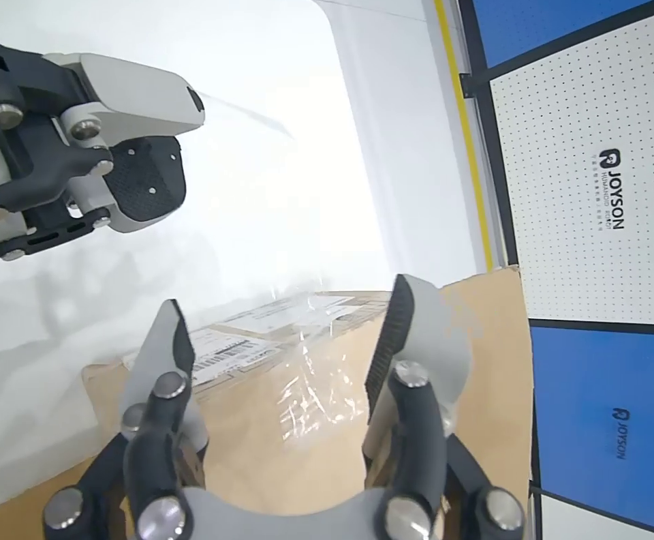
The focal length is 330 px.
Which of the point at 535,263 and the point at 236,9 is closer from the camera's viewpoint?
the point at 236,9

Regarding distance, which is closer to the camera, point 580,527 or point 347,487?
point 347,487

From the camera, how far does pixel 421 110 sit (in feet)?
5.51

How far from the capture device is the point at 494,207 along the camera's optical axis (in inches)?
86.86

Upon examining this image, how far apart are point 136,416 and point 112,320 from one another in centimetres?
22.6

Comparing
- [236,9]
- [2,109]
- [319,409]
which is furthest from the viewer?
[236,9]

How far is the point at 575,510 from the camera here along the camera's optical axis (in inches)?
92.72

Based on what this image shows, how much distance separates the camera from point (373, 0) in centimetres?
144.4

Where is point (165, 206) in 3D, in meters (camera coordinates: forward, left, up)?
(0.144, 0.072, 0.028)

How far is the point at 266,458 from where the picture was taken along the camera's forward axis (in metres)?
0.17

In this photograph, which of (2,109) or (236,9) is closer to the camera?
(2,109)

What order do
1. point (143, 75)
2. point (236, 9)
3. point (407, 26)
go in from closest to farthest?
point (143, 75) → point (236, 9) → point (407, 26)

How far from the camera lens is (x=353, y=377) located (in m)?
0.22

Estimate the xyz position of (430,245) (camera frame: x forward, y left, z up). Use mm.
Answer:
(1710, -519, 117)

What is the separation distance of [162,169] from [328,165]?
31.4cm

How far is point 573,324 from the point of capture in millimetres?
2038

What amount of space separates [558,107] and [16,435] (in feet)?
7.54

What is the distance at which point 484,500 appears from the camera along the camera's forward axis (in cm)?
7.1

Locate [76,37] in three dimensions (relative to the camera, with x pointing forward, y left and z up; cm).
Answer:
(25.2, 20.9, 19.4)

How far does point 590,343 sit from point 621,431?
60.0 cm

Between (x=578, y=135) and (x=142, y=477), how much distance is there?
225.2 cm

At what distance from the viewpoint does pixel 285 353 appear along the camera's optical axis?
0.19 meters

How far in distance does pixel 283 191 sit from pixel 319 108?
130 mm
